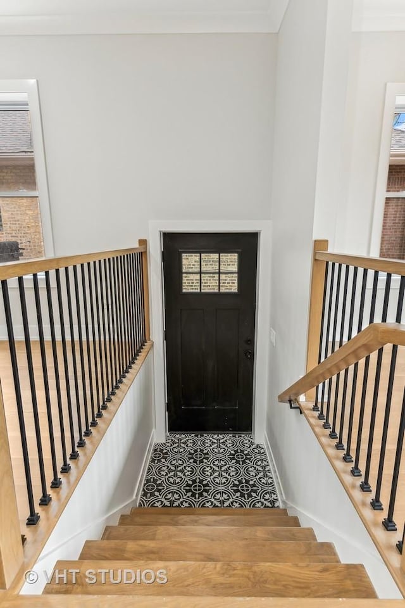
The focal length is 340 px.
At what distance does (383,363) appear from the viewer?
281cm

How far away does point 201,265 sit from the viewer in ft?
11.5

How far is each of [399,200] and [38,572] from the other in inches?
145

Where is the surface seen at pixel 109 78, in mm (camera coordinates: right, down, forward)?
(-841, -2034, 3064)

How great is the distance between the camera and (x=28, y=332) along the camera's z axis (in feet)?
4.01

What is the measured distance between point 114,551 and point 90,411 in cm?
81

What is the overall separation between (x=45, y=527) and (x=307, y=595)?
39.0 inches

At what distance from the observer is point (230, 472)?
332 centimetres

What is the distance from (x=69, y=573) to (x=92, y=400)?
31.7 inches

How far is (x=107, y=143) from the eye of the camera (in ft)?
10.5

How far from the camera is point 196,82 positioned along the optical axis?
121 inches

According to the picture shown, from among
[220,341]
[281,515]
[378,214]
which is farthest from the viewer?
[220,341]

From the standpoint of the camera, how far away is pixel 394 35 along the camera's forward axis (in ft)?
9.14

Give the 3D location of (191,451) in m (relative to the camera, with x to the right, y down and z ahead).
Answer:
(-0.12, 1.58, 3.64)

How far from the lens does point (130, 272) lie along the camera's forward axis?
9.41ft

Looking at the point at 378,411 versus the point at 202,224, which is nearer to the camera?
the point at 378,411

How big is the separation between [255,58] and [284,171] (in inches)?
44.5

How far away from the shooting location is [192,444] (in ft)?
12.3

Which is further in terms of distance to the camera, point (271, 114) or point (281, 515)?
point (271, 114)

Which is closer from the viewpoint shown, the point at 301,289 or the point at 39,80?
the point at 301,289

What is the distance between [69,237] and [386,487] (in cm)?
319

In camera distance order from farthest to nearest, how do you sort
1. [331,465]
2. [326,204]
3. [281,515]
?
[281,515] > [326,204] > [331,465]

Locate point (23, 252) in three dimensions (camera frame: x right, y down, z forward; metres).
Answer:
(-1.82, -0.53, 3.46)
